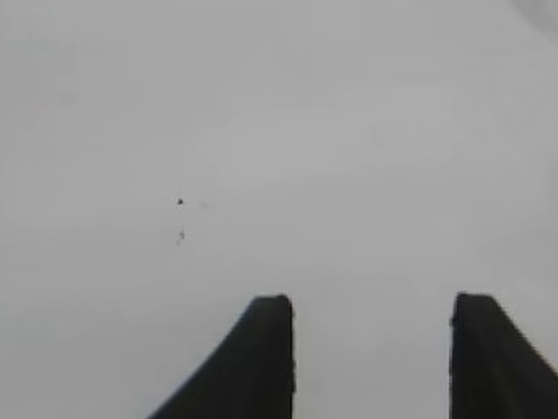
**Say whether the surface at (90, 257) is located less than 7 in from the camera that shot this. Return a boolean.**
false

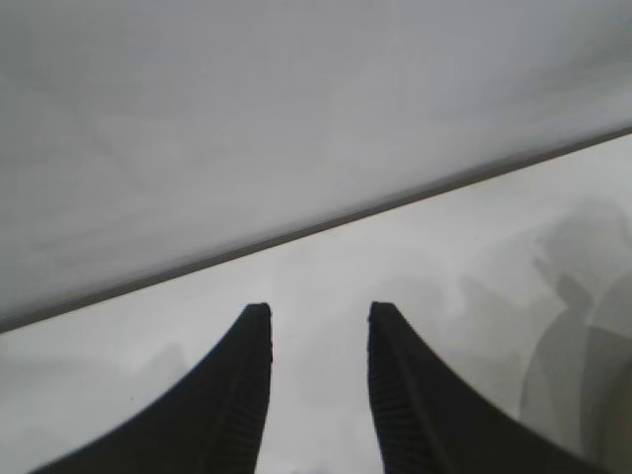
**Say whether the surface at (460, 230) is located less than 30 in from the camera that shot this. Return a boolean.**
true

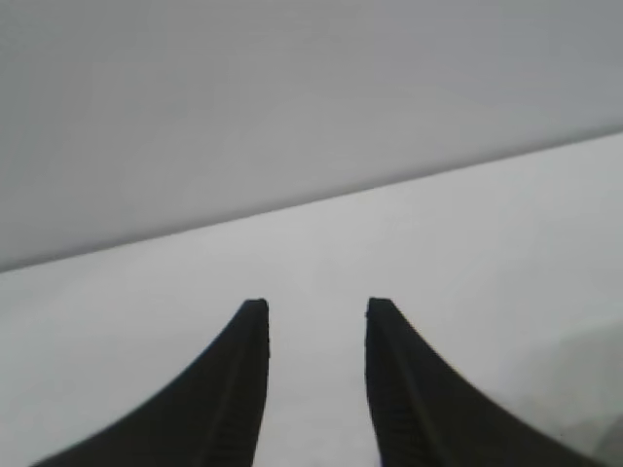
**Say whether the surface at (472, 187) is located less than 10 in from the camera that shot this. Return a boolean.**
false

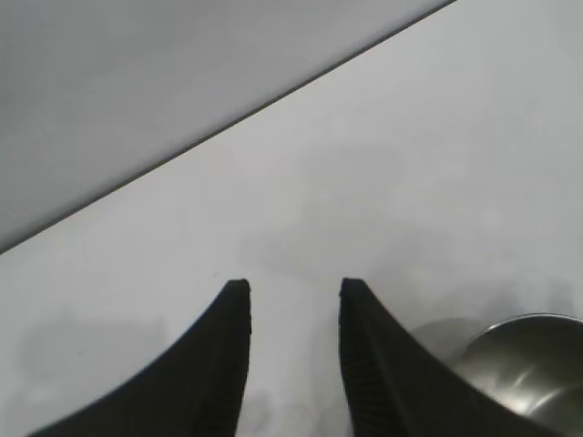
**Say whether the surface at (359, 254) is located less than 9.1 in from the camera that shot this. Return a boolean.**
false

